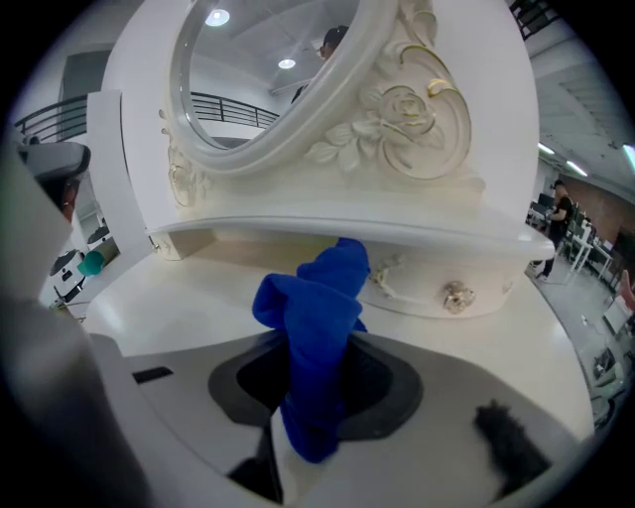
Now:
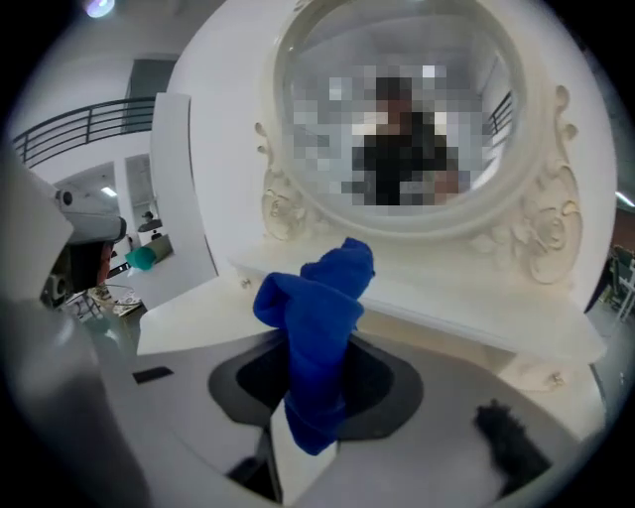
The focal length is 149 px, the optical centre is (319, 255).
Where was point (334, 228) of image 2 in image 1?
[212, 180]
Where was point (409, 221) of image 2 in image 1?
[250, 153]
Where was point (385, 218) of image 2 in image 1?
[235, 157]
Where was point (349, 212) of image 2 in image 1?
[215, 162]
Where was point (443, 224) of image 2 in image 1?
[273, 145]
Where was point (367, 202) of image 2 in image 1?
[226, 150]
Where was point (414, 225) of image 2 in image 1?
[254, 155]
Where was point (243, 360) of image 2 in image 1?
on the gripper
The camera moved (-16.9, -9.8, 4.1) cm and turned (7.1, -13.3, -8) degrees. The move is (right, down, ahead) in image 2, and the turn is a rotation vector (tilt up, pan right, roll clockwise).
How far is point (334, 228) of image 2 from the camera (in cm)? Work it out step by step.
Same point in image 1: (212, 180)
Lens distortion: too large to triangulate
Estimated depth ≈ 28.9 cm
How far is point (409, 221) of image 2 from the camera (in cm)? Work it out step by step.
Same point in image 1: (250, 153)
Lens distortion: too large to triangulate
Estimated depth ≈ 19.6 cm
